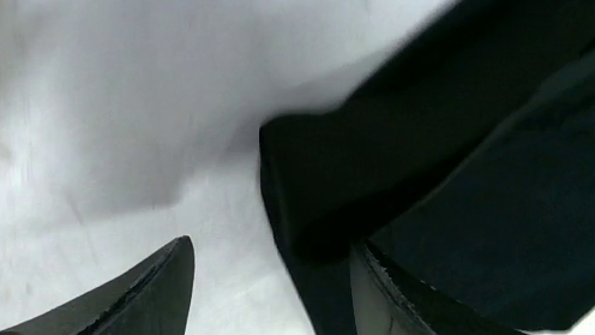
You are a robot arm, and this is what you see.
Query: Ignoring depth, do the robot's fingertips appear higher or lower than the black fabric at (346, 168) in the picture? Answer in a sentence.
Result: In the picture, the robot's fingertips appear lower than the black fabric at (346, 168).
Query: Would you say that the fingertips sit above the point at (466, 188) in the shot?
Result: No.
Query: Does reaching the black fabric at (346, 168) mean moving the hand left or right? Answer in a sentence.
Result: From the hand's current position, the black fabric at (346, 168) is to the right.
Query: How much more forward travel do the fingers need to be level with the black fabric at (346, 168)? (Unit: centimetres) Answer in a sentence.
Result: In the pointing direction, the distance still to close between the jaws and the black fabric at (346, 168) is 2.6 centimetres.
